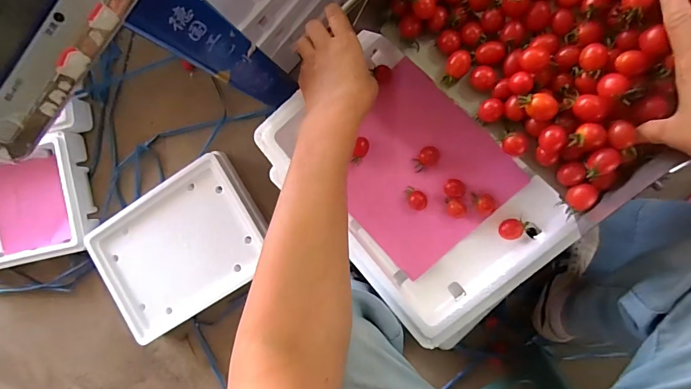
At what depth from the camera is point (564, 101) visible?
1.246 ft

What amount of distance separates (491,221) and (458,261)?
0.066m

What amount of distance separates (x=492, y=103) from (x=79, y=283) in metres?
0.951

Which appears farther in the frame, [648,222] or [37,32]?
[648,222]

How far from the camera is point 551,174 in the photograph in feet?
1.328

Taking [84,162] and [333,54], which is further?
[84,162]

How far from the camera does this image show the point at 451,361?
30.19 inches

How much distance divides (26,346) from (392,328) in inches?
38.09

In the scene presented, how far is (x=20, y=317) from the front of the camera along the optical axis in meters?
0.923

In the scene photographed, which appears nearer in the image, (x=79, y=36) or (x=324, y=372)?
(x=79, y=36)

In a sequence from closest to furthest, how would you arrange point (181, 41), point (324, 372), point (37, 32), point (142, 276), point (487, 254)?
point (37, 32), point (324, 372), point (181, 41), point (487, 254), point (142, 276)

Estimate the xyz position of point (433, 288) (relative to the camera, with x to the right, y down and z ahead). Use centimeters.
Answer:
(11.4, 12.2, 50.7)

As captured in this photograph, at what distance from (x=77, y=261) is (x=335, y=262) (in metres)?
0.809

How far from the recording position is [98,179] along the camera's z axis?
877mm

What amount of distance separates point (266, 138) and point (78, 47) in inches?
11.22

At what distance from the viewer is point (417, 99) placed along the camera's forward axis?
0.506m

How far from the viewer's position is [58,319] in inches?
36.08

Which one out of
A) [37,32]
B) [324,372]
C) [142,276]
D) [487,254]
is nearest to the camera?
[37,32]

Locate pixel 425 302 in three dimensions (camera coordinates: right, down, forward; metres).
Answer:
(0.103, 0.139, 0.506)

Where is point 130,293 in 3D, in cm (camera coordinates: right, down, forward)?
(-45.6, 20.9, 83.5)

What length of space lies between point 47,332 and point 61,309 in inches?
2.96

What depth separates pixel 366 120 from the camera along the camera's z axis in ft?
1.675

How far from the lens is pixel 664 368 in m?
0.394
